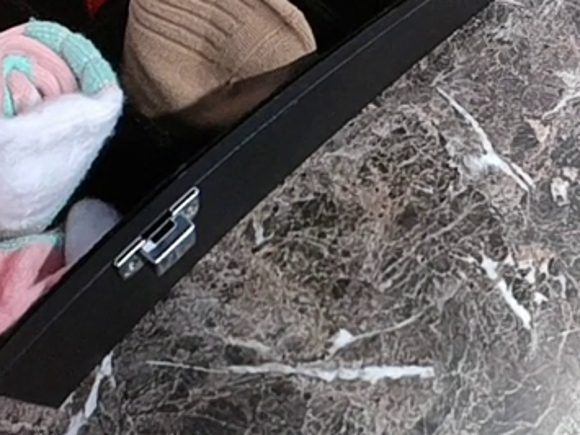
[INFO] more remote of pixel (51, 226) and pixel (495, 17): Pixel (495, 17).
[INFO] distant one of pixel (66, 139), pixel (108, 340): Pixel (108, 340).
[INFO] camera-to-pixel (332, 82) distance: 19 cm.
